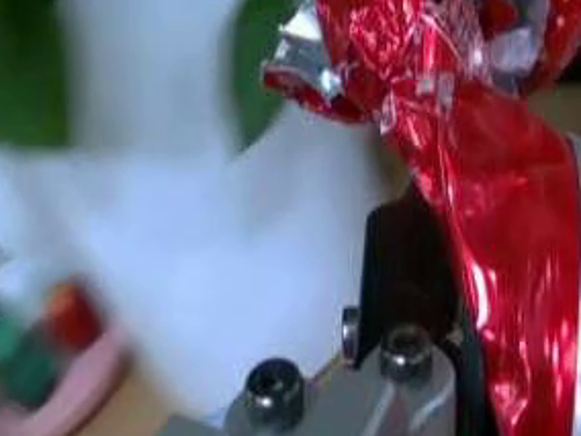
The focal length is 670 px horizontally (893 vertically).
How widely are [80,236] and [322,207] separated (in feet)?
0.800

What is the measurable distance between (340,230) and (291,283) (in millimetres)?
68

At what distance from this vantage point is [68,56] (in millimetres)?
500

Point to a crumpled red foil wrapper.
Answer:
[461,76]

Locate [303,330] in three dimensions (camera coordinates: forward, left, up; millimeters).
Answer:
(755, -17, -94)

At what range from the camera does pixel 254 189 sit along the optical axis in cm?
66.9

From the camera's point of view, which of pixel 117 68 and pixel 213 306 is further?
pixel 213 306

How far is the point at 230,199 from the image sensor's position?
2.189 feet

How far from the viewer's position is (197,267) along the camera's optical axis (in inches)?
27.87

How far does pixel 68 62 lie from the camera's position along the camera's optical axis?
503mm

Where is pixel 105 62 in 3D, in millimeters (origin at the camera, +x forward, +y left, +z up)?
(590, 150, 98)

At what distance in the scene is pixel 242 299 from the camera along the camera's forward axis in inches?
28.56

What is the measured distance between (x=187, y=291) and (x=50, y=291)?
337mm

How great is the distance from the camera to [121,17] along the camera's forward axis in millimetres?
572

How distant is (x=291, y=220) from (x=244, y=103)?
0.237m

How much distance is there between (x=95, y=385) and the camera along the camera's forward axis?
3.104 ft
